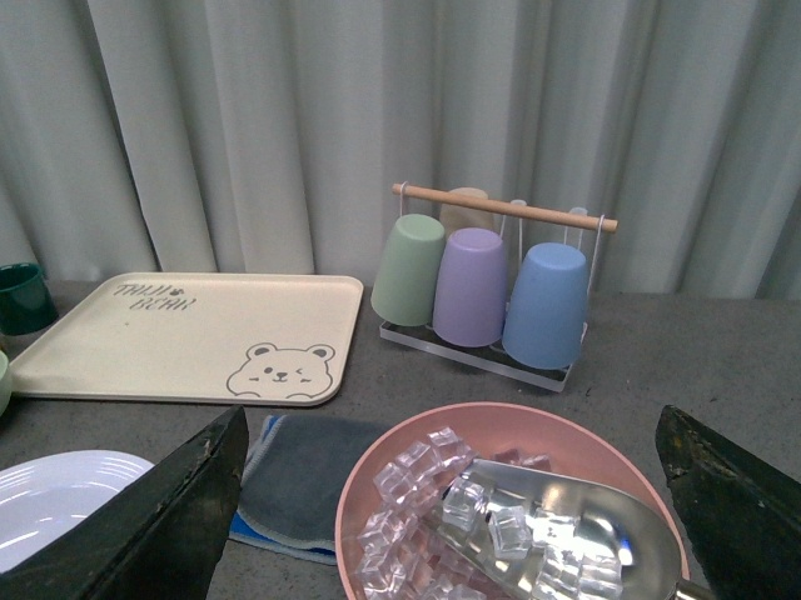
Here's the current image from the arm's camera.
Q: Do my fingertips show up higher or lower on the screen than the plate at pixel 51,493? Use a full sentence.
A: In the camera image, the fingertips appear higher than the plate at pixel 51,493.
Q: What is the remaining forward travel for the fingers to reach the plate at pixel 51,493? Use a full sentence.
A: The fingertips would come level with the plate at pixel 51,493 after a forward move of 7.7 inches.
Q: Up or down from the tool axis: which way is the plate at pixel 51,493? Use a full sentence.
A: To aim directly at the plate at pixel 51,493, the end effector must shift, in its own frame, down.
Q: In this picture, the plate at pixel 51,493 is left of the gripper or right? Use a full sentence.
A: To bring the tool in line with the plate at pixel 51,493, nudge it left.
